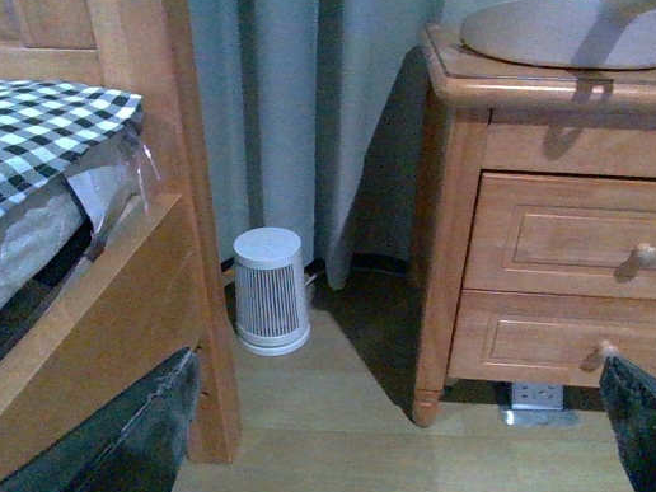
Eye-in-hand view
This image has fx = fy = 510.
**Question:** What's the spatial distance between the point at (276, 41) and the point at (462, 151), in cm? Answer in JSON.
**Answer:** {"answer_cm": 40.0}

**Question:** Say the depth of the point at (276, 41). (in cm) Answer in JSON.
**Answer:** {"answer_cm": 77.3}

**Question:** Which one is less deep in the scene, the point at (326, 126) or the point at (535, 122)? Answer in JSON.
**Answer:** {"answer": "point at (535, 122)"}

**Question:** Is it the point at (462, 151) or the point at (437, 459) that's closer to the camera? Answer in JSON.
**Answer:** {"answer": "point at (462, 151)"}

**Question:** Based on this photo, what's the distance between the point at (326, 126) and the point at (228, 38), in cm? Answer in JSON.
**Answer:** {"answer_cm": 20.1}

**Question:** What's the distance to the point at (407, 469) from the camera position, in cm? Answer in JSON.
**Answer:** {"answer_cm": 69.0}

